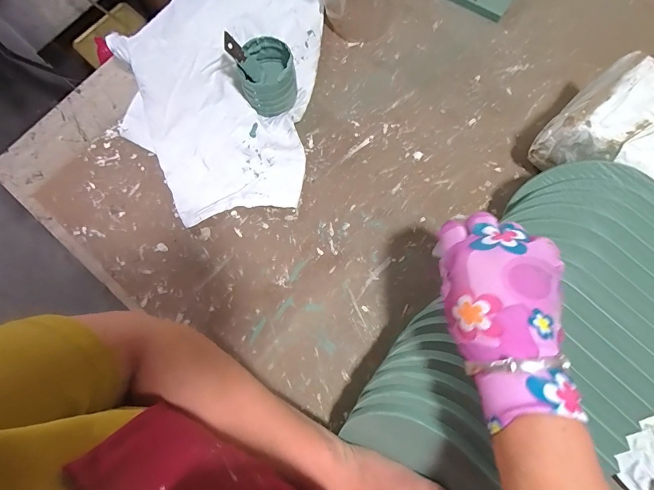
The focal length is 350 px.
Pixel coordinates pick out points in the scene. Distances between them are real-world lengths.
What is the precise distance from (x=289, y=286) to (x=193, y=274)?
116 millimetres

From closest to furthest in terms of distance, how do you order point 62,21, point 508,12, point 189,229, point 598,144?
point 598,144 → point 189,229 → point 508,12 → point 62,21

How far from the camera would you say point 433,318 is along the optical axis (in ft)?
1.06

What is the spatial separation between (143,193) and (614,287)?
514mm

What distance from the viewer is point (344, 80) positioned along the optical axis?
0.46 meters

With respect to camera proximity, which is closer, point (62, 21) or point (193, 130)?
point (193, 130)

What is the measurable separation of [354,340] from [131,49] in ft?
1.45

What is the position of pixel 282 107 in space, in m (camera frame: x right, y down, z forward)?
(-0.055, -0.172, 0.431)

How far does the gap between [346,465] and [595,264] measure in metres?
0.29

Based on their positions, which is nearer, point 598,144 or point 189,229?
point 598,144

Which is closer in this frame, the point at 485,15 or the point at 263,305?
the point at 263,305

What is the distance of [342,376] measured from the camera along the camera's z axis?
386 millimetres

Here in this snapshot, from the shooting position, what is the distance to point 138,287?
0.41 meters

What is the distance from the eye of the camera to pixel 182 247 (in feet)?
1.38

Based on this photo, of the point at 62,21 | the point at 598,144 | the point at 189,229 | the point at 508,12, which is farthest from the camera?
the point at 62,21

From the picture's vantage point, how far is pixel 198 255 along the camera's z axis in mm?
415

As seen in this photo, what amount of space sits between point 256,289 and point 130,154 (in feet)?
0.80

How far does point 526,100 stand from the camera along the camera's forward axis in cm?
45.0

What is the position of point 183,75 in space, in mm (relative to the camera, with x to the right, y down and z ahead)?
(-181, -214, 437)

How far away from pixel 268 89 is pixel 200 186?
141 millimetres

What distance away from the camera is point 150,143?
1.462 feet

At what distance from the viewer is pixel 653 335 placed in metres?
0.30

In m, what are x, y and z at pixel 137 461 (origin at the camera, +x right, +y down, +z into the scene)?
(-0.101, 0.115, 0.184)
